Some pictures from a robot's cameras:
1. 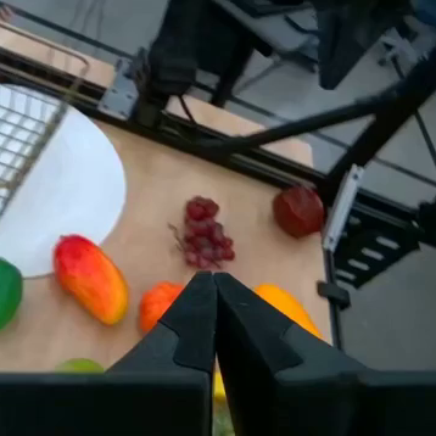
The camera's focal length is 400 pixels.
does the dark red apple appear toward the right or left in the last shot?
right
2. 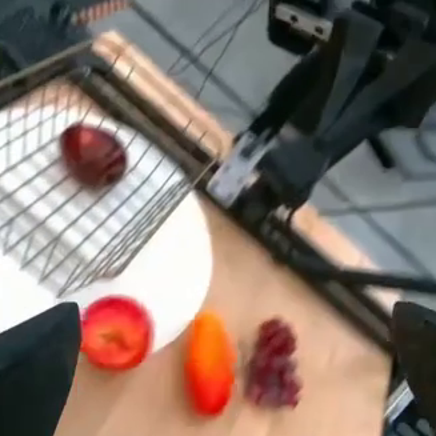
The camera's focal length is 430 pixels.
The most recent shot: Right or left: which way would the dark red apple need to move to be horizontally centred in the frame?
right
